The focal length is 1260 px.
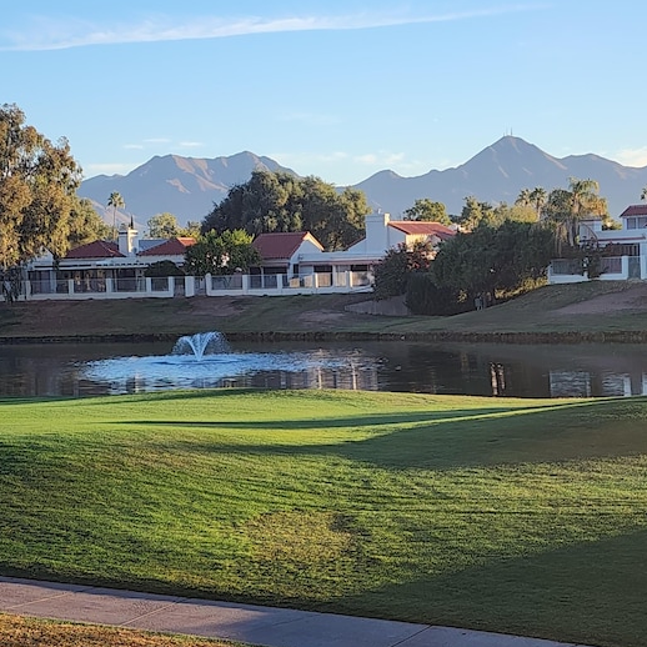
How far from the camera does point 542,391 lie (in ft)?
125

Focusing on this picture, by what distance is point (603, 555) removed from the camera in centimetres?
1129

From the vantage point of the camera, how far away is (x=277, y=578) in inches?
440

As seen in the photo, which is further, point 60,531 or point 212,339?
point 212,339

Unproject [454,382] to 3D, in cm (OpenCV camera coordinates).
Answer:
(431, 196, 4163)

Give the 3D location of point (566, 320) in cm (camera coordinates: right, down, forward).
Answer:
(1230, -16, 6391)

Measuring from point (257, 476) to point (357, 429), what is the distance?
5.51 metres

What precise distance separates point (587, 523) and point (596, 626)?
3.16 m

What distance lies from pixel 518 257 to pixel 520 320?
10.8 m

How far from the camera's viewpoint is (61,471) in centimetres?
1498

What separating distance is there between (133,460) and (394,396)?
17705 millimetres

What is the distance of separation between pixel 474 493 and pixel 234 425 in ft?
26.4

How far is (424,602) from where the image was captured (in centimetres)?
1025

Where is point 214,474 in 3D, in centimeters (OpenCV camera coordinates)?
(-132, 182, 1516)

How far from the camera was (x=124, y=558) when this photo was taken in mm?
12075

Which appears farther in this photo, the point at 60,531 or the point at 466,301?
the point at 466,301

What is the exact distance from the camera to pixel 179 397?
106 feet

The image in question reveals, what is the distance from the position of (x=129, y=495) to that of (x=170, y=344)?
5650 cm

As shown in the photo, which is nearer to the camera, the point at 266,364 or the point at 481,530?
the point at 481,530

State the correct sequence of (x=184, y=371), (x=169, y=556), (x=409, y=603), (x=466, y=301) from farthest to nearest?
(x=466, y=301) → (x=184, y=371) → (x=169, y=556) → (x=409, y=603)

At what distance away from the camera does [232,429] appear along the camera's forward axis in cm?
2013

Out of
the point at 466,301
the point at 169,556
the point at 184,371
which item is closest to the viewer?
the point at 169,556

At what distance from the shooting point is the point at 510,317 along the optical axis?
219 feet
